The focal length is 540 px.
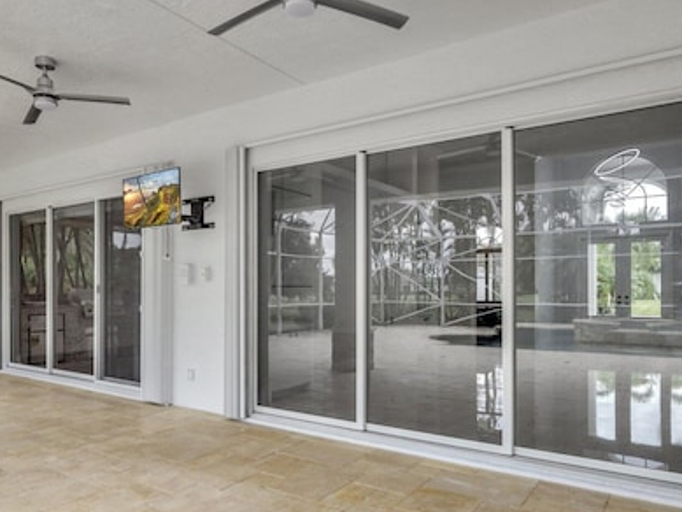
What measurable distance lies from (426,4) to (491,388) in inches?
101

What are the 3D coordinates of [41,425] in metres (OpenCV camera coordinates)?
(-2.71, 1.53, 4.66)

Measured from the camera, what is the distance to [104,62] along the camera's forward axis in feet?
13.7

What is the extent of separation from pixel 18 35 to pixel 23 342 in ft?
16.8

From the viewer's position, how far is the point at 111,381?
247 inches

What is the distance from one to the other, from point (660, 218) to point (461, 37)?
1.76m

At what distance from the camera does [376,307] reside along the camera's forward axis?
439 cm

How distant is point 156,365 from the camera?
17.9 ft

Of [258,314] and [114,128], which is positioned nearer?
[258,314]

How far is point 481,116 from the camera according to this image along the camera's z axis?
3939 mm

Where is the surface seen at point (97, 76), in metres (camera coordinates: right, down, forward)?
(-1.98, -1.44, 4.44)

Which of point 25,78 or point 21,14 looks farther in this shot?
point 25,78

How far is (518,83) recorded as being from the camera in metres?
3.75

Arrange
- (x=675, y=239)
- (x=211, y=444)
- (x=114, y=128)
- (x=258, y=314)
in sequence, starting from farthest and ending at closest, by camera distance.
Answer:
(x=114, y=128), (x=258, y=314), (x=211, y=444), (x=675, y=239)

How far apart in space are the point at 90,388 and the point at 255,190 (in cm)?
338

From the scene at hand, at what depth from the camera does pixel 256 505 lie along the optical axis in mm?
2976

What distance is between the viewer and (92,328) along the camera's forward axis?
21.7ft

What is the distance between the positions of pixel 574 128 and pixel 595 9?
698mm

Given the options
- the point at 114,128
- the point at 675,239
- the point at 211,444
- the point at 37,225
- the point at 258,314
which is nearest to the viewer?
the point at 675,239

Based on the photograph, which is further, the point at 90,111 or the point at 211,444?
the point at 90,111

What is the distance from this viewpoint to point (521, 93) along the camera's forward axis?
12.5 feet

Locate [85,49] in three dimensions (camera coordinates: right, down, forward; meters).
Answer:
(-1.84, -1.47, 3.95)

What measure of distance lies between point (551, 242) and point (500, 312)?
1.88ft
